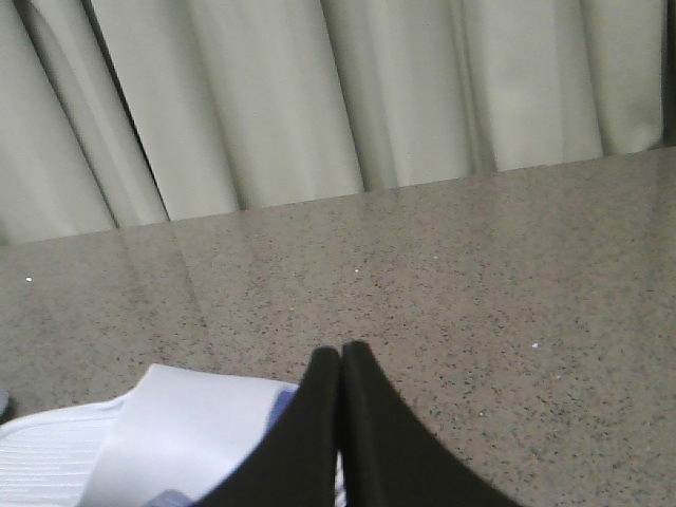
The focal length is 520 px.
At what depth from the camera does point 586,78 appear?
0.606 meters

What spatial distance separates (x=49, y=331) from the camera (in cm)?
48.0

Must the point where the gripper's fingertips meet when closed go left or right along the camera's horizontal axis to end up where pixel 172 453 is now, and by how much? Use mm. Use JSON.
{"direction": "left", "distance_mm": 81}

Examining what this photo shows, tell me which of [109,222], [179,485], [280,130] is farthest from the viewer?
[109,222]

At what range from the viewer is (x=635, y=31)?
59.3 cm

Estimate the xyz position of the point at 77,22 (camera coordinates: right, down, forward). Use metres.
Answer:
(-0.302, -0.251, 0.595)

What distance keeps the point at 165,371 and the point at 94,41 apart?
479mm

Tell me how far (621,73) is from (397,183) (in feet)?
0.947

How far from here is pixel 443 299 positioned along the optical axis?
1.348 ft

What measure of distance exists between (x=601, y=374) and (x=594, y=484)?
0.080 metres

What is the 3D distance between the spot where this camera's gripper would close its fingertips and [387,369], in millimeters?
239

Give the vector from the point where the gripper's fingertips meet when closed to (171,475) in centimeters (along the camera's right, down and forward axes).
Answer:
(-8.0, 7.7, 12.6)

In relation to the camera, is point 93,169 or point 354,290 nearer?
point 354,290

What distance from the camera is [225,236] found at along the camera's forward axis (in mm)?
612

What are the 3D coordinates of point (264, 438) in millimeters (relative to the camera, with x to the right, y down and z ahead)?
(-12, 30, 78)

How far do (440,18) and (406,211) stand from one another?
0.222m

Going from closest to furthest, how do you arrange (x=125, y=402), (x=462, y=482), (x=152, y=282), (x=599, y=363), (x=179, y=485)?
(x=462, y=482), (x=179, y=485), (x=125, y=402), (x=599, y=363), (x=152, y=282)

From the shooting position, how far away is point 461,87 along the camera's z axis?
2.046 feet

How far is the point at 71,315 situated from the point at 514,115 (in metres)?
0.531

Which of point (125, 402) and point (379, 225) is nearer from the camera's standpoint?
point (125, 402)

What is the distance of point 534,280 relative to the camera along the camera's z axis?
41.3 centimetres

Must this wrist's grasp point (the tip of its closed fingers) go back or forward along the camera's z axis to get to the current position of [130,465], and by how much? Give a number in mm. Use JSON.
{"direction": "forward", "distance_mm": 127}

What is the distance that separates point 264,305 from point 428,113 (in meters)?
0.323

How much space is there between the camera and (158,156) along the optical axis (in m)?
0.655

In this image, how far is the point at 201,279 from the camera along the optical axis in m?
0.520

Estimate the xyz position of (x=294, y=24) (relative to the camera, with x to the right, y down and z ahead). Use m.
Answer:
(-0.053, -0.243, 0.580)

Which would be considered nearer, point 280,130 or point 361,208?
point 361,208
